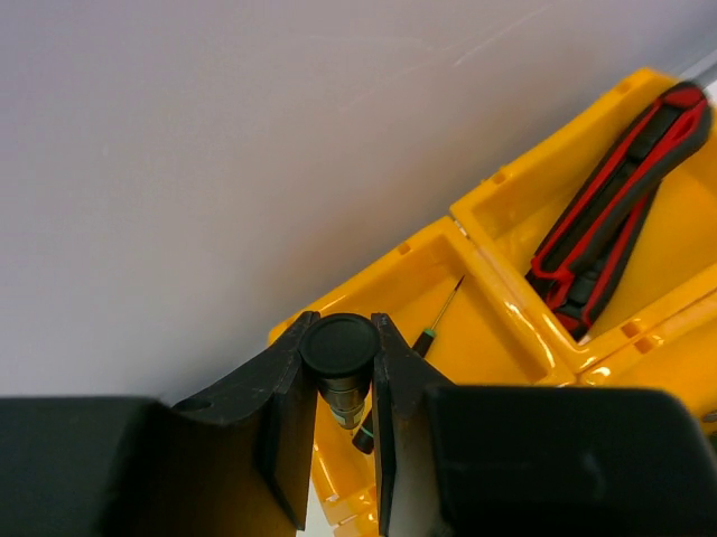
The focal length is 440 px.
How far away does the spot at column 683, row 20 sit from the point where this was shot, in cm?
approximately 30.4 centimeters
Determine the distance from the spot at column 624, row 175 to the spot at column 111, row 28. [cm]
approximately 27.7 centimeters
Please tell me the depth of the spot at column 533, row 75 as seen from the camera. [cm]
approximately 27.2 centimeters
Next, the distance between the spot at column 533, row 75 and the spot at column 683, row 20. [cm]
approximately 13.4 centimeters
Tell me the distance between the camera and the spot at column 111, row 28. [cm]
approximately 14.5 centimeters
Checking: how far is the spot at column 529, row 331 from my camera right now, in cm?
approximately 23.2 centimeters
